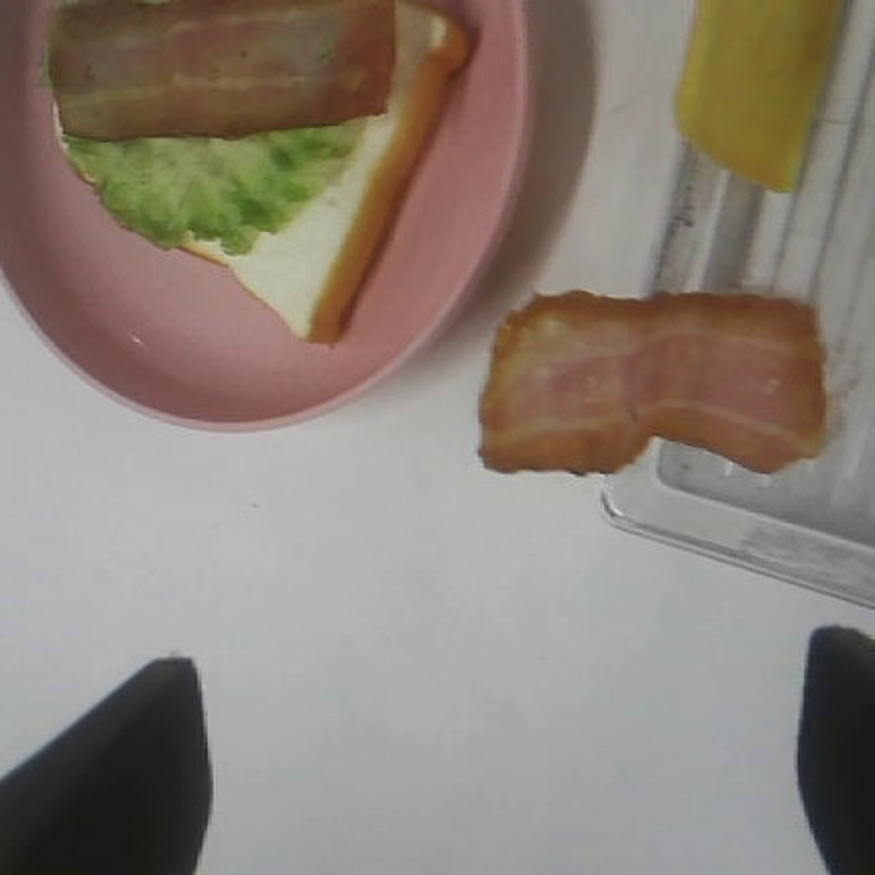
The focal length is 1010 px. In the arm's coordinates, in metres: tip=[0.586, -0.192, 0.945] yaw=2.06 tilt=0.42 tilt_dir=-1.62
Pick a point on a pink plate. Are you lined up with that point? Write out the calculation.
Pink plate: pixel (161, 326)
Where the gripper would land: (709, 462)
Error right in the picture ≈ -0.191 m
Error up in the picture ≈ 0.036 m
Picture right, in the arm's axes = (cos(yaw), sin(yaw)) = (cos(2.06), sin(2.06)) = (-0.470, 0.883)
Picture up, in the arm's axes = (-sin(yaw), cos(yaw)) = (-0.883, -0.470)
Move = error right × picture right + error up × picture up = -0.191 × (-0.470, 0.883) + 0.036 × (-0.883, -0.470) = (0.058, -0.186) m
New position = tip + move = (0.586, -0.192) + (0.058, -0.186) = (0.644, -0.378) m
Length of the move = √(0.058² + (-0.186)²) = 0.195 m
Lined up (within 0.02 m)? 0.195 ≥ 0.02, so no
